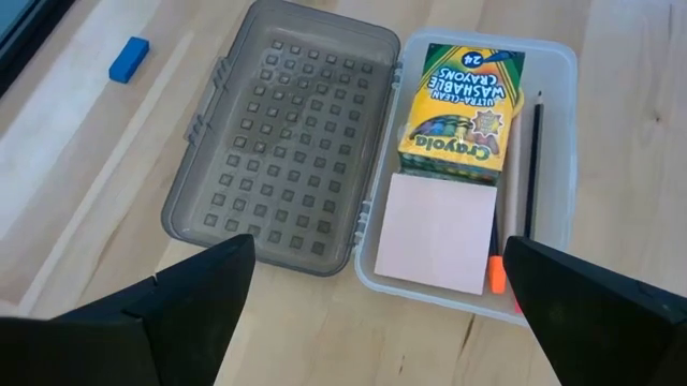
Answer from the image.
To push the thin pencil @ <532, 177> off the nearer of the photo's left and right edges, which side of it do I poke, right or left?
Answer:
left
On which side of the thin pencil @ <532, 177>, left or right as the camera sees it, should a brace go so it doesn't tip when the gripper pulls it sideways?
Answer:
left
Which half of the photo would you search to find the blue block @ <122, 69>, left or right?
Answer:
left
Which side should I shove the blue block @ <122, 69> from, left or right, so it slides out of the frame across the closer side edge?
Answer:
right
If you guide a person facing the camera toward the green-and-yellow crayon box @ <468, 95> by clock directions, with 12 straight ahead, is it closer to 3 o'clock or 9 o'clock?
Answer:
9 o'clock
